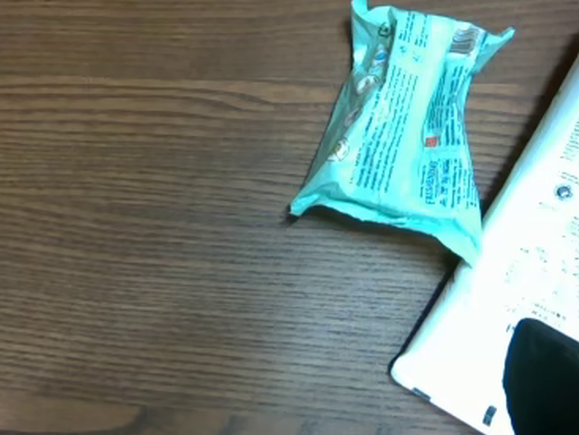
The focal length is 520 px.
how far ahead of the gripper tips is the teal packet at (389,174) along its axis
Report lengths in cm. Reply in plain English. Moving straight along its axis, the tool tip reaches the level of the teal packet at (389,174) after 12.5 cm.
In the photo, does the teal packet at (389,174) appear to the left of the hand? No
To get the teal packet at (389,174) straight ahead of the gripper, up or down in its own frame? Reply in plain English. In gripper coordinates, the vertical direction toward the teal packet at (389,174) is down.
